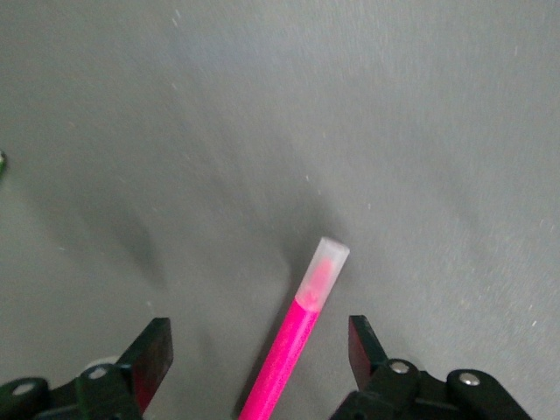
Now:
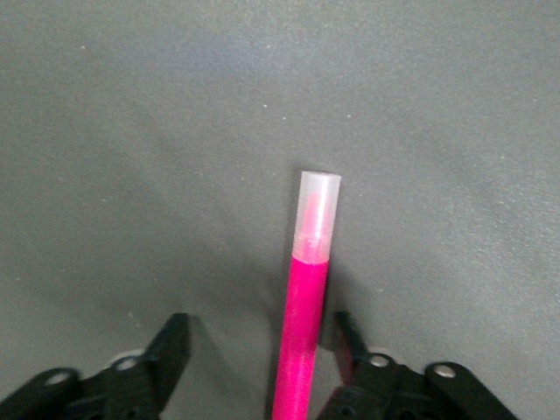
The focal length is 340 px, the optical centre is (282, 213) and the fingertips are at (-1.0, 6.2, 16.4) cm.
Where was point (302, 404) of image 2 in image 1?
[269, 410]
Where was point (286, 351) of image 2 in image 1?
[269, 369]
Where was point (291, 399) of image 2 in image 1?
[262, 404]
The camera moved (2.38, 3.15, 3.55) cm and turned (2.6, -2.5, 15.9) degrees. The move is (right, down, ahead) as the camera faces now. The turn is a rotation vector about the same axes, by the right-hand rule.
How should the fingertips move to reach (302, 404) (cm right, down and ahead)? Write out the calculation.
Same point in image 1: (269, 410)
Lens distortion: small
With the camera's turn undone = (269, 410) rotated by (-2.6, 2.5, -15.9) degrees = (342, 425)
Shift in x = 342 - 302 = 40 px
Pixels from centre = 342 - 282 = 60 px
Depth = (focal length * move right - pixels from centre * move ahead) / shift = (340 * 2.38 - 60 * 3.55) / 40 = (809.2 - 213) / 40 = 596.2 / 40 = 14.9 cm
Right of the camera = (x - centre x) * depth / focal length = (302 - 282) * 14.9 / 340 = 0.9 cm
Down from the camera = (y - centre y) * depth / focal length = (404 - 213) * 14.9 / 340 = 8.4 cm
From the fingertips = (right, down, depth) - fingertips = (0.9, 8.4, 14.9) - (-1.0, 6.2, 16.4) = (1.9, 2.2, -1.5) cm
Between the fingers? no
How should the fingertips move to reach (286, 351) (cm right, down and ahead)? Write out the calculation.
Same point in image 1: (269, 369)
Lens distortion: small
With the camera's turn undone = (269, 369) rotated by (-2.6, 2.5, -15.9) degrees = (330, 384)
Shift in x = 330 - 286 = 44 px
Pixels from centre = 330 - 282 = 48 px
Depth = (focal length * move right - pixels from centre * move ahead) / shift = (340 * 2.38 - 48 * 3.55) / 44 = (809.2 - 170.4) / 44 = 638.8 / 44 = 14.5 cm
Right of the camera = (x - centre x) * depth / focal length = (286 - 282) * 14.5 / 340 = 0.2 cm
Down from the camera = (y - centre y) * depth / focal length = (351 - 213) * 14.5 / 340 = 5.9 cm
From the fingertips = (right, down, depth) - fingertips = (0.2, 5.9, 14.5) - (-1.0, 6.2, 16.4) = (1.2, -0.3, -1.9) cm
Between the fingers? yes
